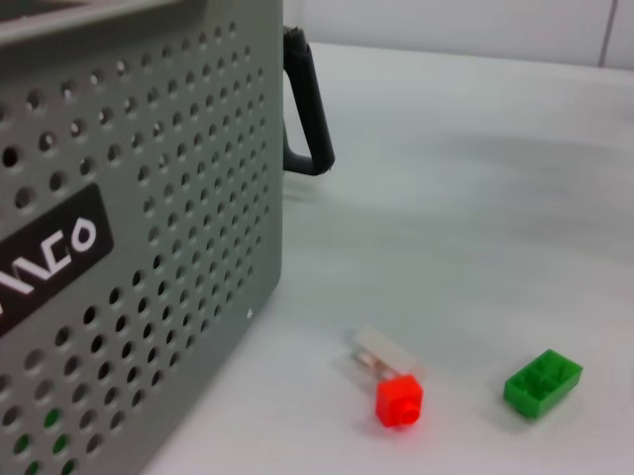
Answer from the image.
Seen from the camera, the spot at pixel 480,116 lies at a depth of 0.56 m.
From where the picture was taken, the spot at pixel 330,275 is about 0.33 m away.
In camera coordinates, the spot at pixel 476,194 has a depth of 0.42 m.
